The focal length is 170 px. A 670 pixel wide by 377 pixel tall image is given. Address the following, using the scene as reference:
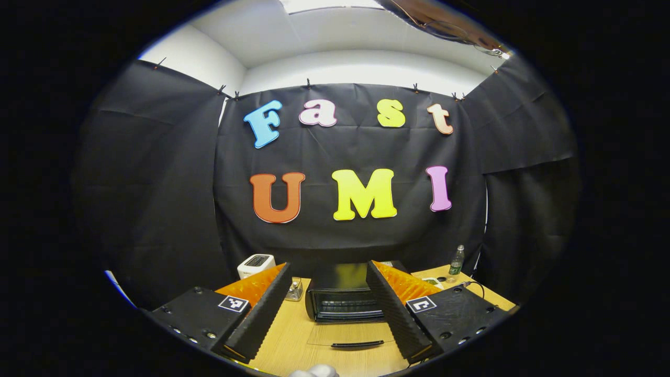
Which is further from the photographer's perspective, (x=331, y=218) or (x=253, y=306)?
(x=331, y=218)

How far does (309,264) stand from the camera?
77.7 cm

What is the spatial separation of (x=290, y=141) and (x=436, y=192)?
0.875 m

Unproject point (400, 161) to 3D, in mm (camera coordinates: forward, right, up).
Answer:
(836, 366, 189)

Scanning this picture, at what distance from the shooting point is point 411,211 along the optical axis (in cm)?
80.3

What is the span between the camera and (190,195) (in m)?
0.592

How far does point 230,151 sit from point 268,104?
0.415m

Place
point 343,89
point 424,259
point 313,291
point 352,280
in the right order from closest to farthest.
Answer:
point 313,291 < point 352,280 < point 424,259 < point 343,89

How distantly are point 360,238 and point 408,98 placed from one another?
40.19 inches

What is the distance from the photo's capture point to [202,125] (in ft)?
2.140

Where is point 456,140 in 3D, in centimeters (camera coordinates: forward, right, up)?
(79.0, 77.5, 37.0)

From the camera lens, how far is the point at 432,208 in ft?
2.622

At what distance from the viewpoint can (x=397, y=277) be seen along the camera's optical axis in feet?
0.344

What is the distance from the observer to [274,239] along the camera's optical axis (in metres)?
0.794

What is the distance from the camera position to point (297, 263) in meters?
0.779

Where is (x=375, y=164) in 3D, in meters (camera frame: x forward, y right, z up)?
(0.841, 0.223, 0.164)

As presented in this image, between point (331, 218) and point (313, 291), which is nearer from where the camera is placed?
point (313, 291)

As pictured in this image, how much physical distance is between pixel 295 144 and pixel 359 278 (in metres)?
0.772

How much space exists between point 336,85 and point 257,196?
933 mm

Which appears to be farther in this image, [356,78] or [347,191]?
[356,78]

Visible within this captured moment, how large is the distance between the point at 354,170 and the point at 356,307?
69.8 cm

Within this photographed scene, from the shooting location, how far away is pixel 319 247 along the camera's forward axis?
31.13 inches

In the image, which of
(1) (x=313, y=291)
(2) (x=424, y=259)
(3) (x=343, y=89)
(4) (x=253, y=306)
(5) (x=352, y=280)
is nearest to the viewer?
(4) (x=253, y=306)
